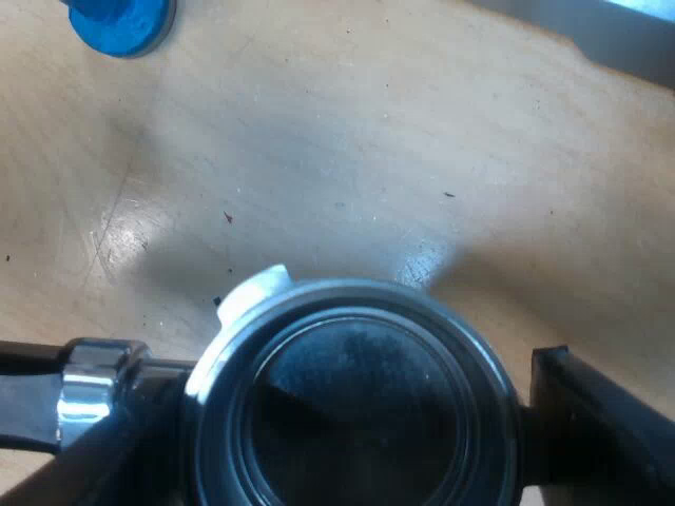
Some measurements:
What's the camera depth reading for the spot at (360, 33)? approx. 27.8 cm
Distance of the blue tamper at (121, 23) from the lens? approx. 28.9 cm
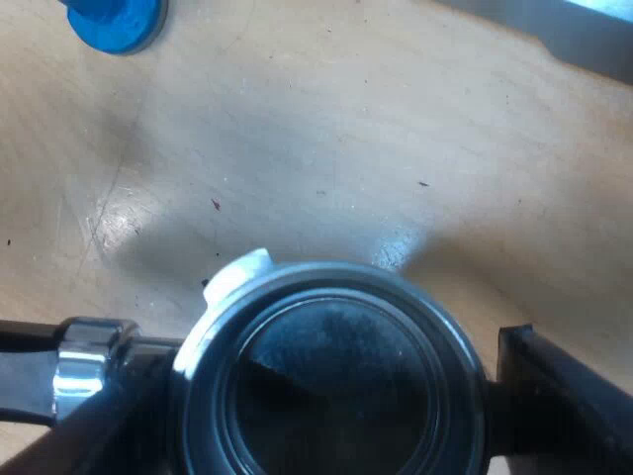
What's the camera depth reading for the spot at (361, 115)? approx. 27.6 cm
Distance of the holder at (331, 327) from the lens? approx. 11.9 cm
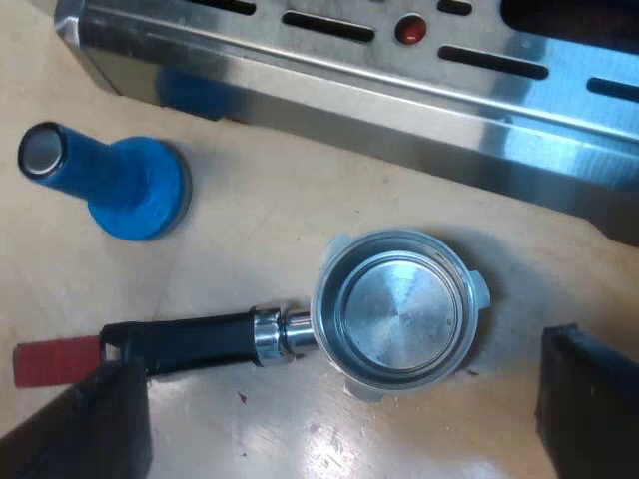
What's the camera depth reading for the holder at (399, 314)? approx. 23.4 cm
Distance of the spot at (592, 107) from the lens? approx. 19.1 cm
